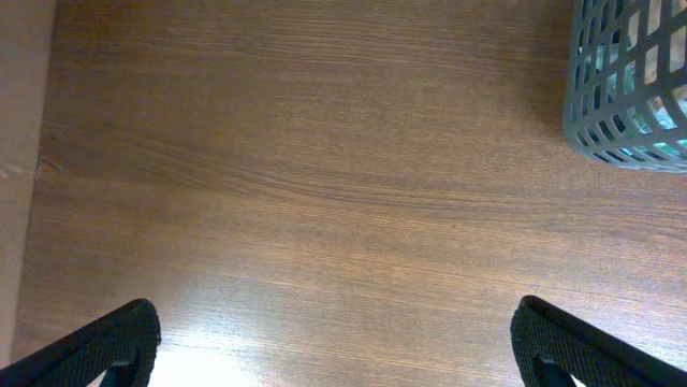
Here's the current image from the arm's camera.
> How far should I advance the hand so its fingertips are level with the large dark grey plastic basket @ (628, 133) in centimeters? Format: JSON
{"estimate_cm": 17.8}
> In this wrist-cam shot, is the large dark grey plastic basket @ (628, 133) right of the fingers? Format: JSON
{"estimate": true}
